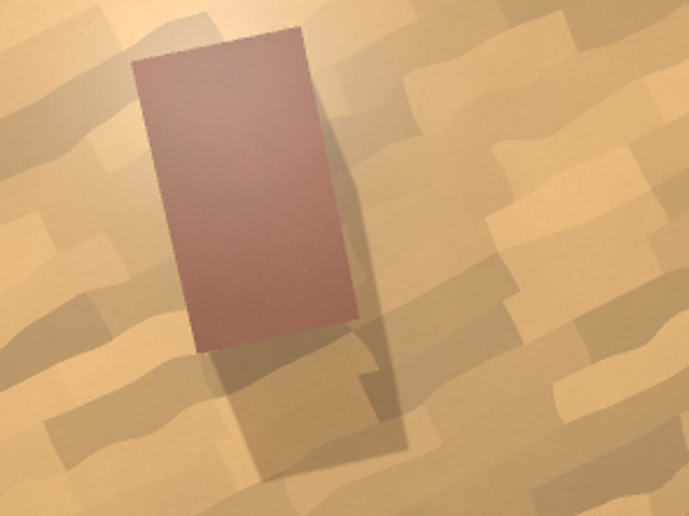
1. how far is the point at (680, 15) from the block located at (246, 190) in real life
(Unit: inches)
3.5
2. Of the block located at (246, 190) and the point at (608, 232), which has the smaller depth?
block located at (246, 190)
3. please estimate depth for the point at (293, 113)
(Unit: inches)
7.6
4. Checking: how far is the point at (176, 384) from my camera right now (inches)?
8.7
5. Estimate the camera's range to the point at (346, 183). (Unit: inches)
8.5
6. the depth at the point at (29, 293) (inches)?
8.4
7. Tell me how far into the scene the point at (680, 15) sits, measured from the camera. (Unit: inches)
8.6
